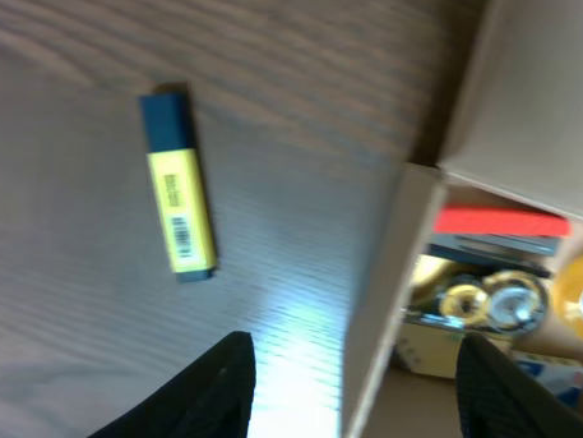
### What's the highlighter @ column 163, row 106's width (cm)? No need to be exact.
3cm

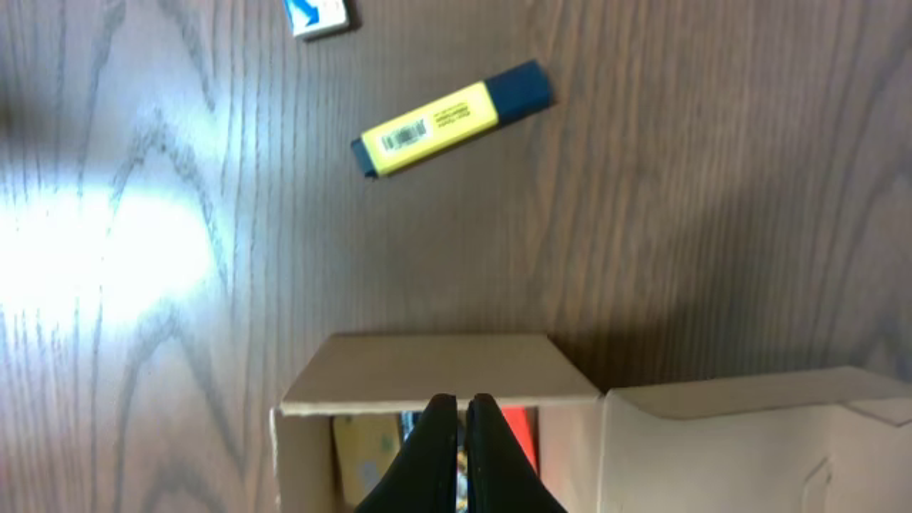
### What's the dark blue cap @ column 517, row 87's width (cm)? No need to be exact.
3cm

